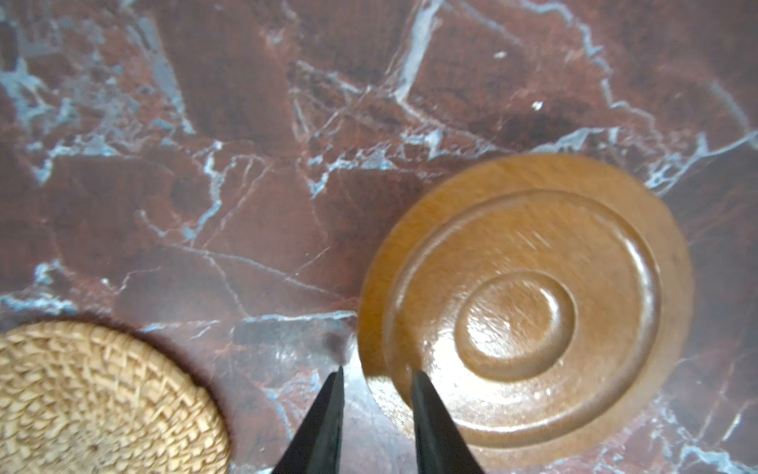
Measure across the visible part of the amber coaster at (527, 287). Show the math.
Physical size ≈ 11.0 cm
Opposite edges: (381, 246), (672, 368)
Apparent size = sqrt((672 - 381)^2 + (368 - 246)^2) = 316 px
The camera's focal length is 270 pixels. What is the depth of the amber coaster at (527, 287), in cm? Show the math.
Distance from the camera = focal length * physical size / apparent size = 270 * 11.0 / 316 = 9.4 cm
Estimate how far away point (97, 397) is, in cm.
10.1
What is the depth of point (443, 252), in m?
0.082
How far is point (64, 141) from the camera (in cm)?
8.5
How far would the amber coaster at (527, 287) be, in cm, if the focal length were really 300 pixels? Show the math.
Distance from the camera = focal length * physical size / apparent size = 300 * 11.0 / 316 = 10.4 cm
